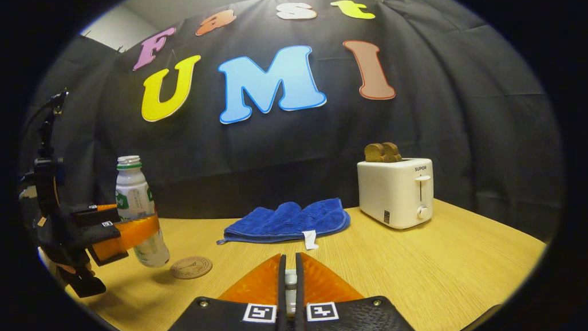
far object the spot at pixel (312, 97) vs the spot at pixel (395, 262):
the spot at pixel (312, 97)
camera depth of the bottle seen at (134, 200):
166 millimeters
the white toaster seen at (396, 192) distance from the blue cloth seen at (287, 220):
254 millimeters
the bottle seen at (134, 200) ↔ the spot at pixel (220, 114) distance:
553 millimeters
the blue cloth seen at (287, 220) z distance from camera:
411 millimeters
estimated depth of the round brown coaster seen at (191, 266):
250 millimeters
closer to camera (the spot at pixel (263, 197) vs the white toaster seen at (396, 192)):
the white toaster seen at (396, 192)
